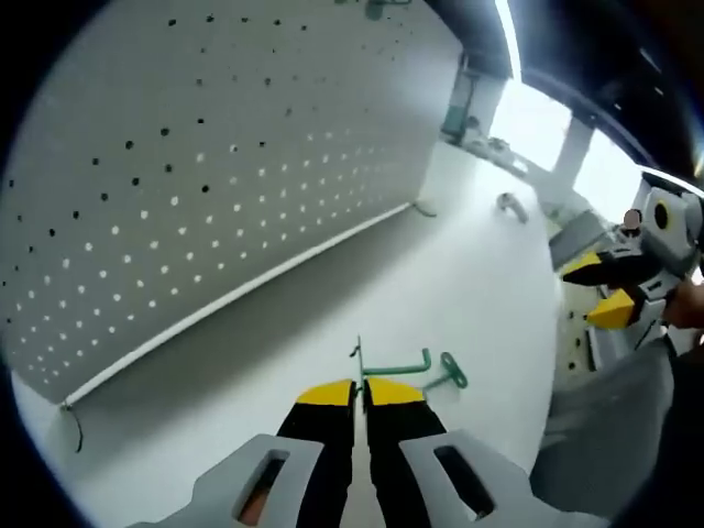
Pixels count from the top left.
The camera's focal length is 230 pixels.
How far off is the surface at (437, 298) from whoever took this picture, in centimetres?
28.4
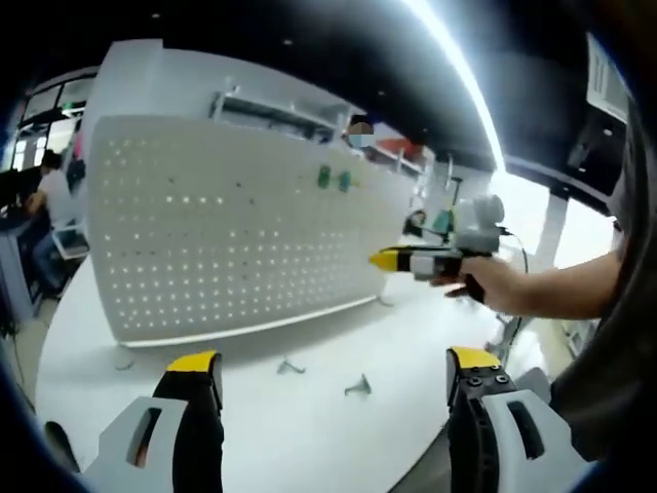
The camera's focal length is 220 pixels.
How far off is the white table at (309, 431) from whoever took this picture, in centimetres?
22.4
